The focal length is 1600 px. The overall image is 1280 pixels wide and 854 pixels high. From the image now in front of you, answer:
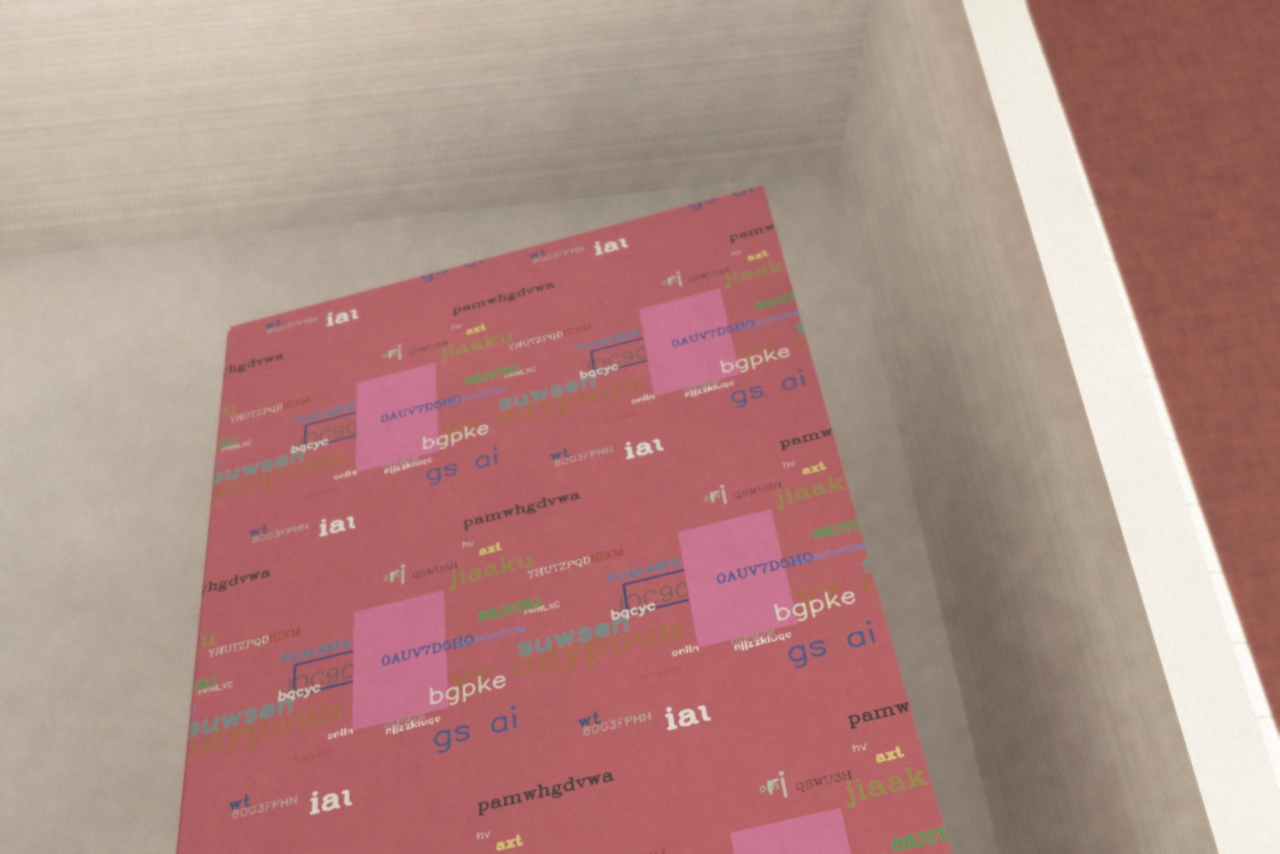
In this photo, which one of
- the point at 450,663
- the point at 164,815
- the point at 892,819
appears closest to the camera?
the point at 892,819

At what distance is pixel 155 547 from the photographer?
14.75 inches

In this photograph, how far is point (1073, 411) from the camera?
26.8 cm

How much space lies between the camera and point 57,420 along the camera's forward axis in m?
0.390

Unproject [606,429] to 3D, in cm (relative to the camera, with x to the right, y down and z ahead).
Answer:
(-0.6, 0.0, 30.1)

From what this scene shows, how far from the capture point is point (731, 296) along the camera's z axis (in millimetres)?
318

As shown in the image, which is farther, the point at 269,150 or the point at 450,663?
the point at 269,150

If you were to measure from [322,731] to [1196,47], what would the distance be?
1.583 meters

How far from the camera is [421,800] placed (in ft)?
0.838

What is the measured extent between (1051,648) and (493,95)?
0.184 metres

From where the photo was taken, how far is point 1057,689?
0.293 meters

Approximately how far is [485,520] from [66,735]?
0.126 metres

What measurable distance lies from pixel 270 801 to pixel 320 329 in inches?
4.51

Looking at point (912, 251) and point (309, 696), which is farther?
point (912, 251)

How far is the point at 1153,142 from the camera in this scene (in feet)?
5.238

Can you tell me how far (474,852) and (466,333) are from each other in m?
0.119

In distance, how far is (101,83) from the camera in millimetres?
359

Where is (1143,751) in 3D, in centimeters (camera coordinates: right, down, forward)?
(8.0, 5.1, 25.4)

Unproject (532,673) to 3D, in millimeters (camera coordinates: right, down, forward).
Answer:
(-18, 41, 267)

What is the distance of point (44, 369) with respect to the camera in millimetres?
396

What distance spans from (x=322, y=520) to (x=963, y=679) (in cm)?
14.8

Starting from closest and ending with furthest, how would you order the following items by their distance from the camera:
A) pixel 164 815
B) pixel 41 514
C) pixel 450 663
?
pixel 450 663, pixel 164 815, pixel 41 514

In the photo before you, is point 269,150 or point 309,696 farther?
point 269,150
